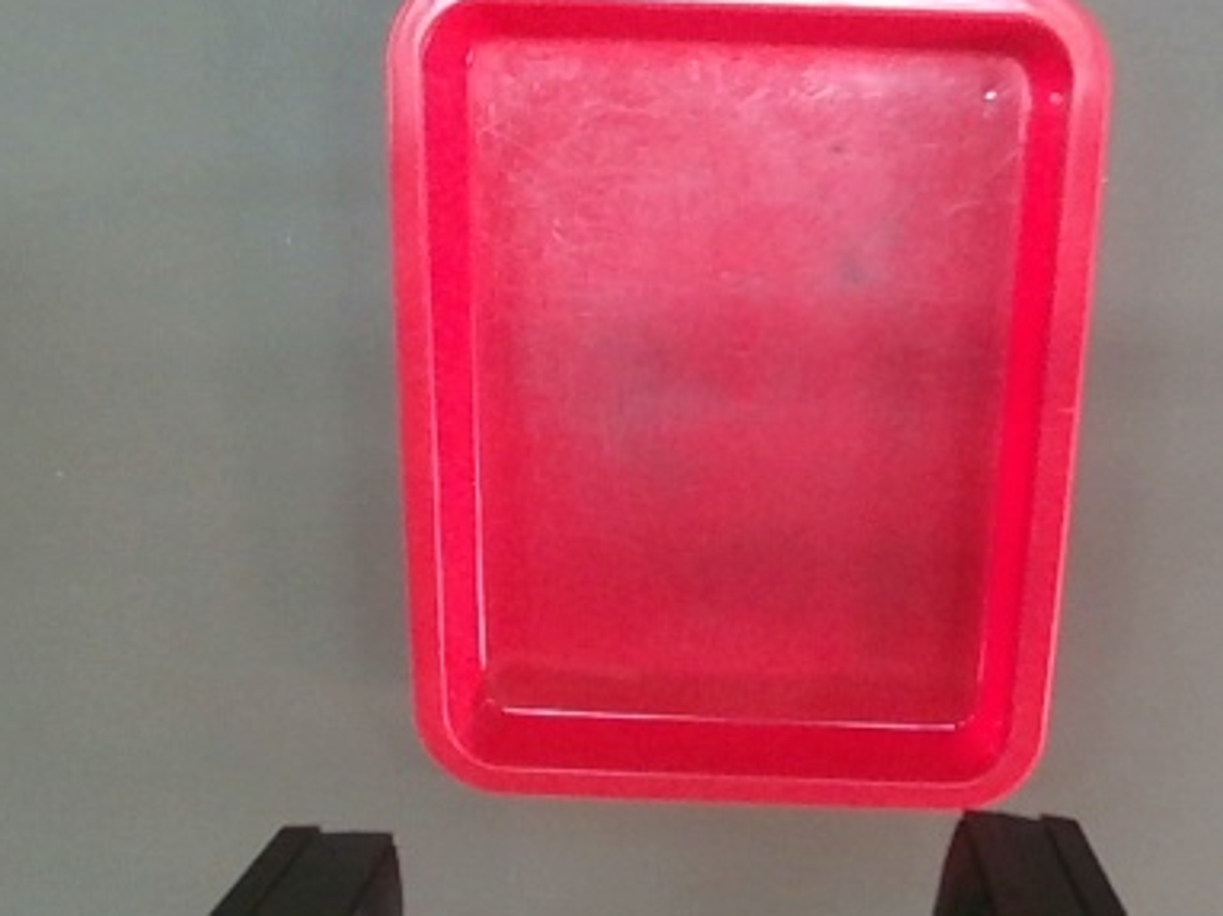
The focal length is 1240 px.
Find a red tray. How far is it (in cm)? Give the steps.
Position in the image: (752, 384)
Edges: (400, 378), (1080, 397)
Apparent size = √((1080 - 400)² + (397 - 378)²) = 680 px
True size ≈ 26.5 cm
Distance = focal length · true size / apparent size = 1240 · 26.5 / 680 = 48.3 cm
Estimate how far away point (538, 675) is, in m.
0.55
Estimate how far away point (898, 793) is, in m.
0.53
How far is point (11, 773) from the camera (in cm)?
56.6
